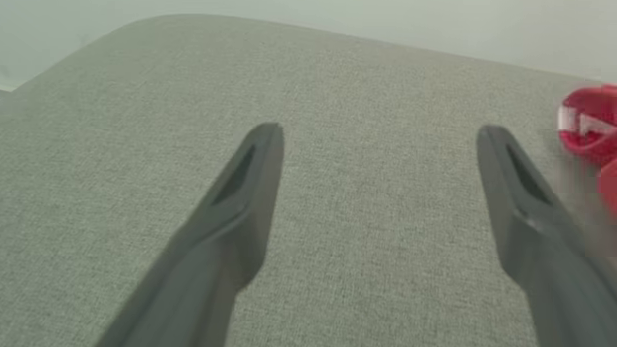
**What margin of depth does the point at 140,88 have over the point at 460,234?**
116 mm

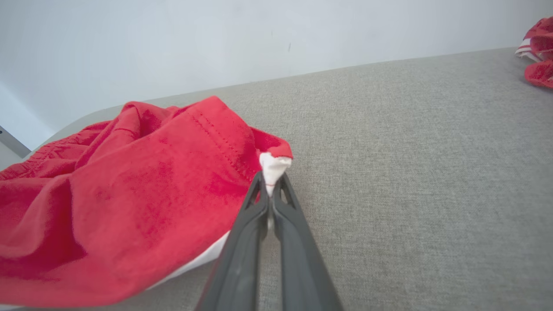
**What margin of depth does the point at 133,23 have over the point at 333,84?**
252 mm

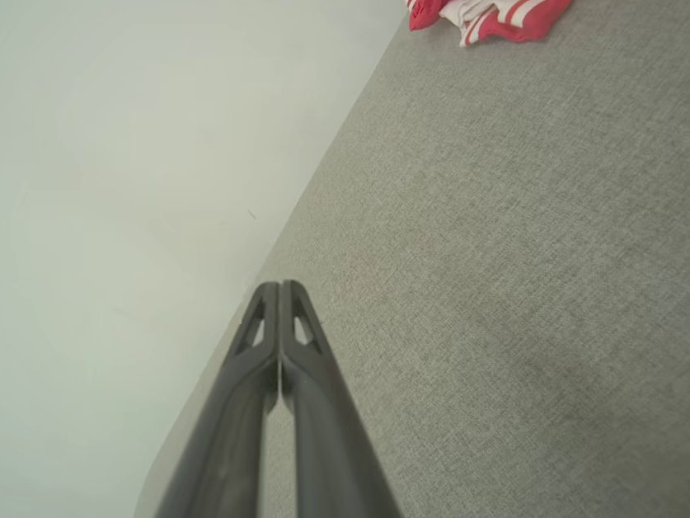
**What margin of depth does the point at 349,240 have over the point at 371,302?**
64 mm

